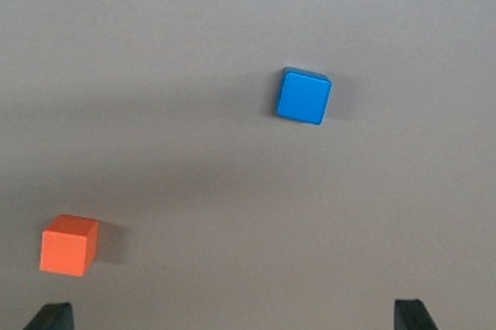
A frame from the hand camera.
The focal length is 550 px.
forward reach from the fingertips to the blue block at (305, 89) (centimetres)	42.2
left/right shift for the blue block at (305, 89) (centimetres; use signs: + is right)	+5.2
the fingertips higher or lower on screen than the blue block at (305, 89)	lower
